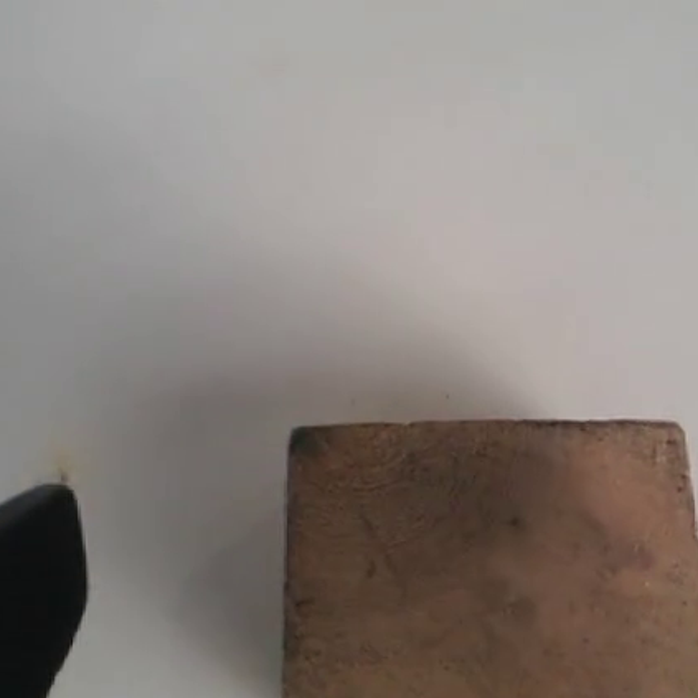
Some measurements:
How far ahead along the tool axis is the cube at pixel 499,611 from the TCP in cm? 2.3 centimeters
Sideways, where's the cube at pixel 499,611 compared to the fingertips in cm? Right: 1.9 centimeters
